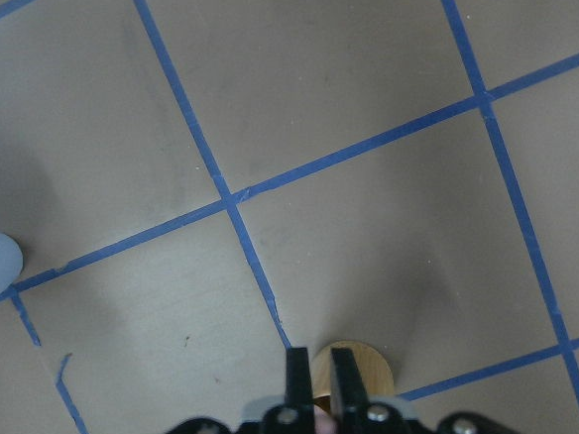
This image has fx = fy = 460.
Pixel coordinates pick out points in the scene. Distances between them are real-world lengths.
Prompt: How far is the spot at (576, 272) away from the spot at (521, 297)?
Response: 5.2 cm

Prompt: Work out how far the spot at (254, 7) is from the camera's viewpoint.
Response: 38.9 cm

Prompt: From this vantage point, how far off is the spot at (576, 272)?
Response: 40.9 cm

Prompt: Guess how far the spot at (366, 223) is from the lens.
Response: 41.8 cm

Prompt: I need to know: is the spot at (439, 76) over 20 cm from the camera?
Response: yes

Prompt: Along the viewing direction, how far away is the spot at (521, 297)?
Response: 41.8 cm

